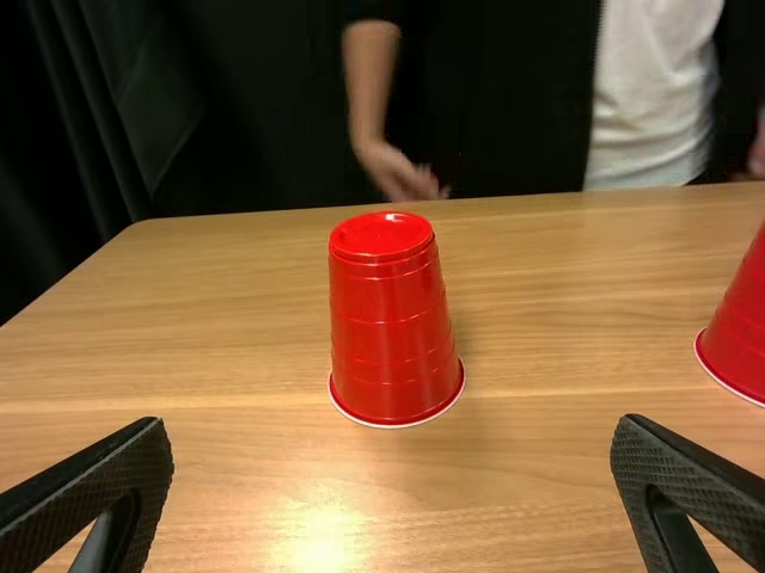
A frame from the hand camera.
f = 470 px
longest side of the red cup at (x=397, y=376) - 13.4 cm
